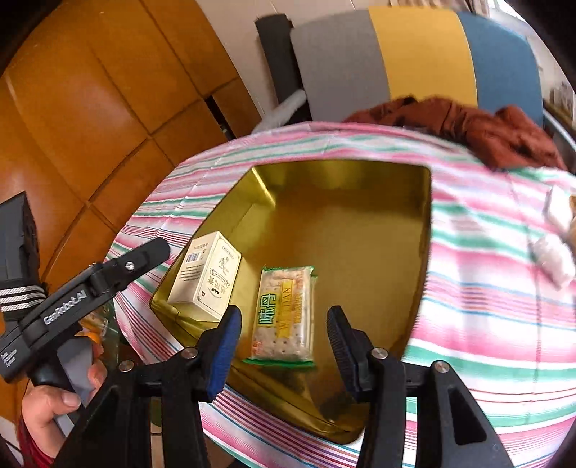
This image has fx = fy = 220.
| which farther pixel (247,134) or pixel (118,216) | pixel (247,134) |
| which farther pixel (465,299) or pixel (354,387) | pixel (465,299) |
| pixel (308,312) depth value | 8 inches |
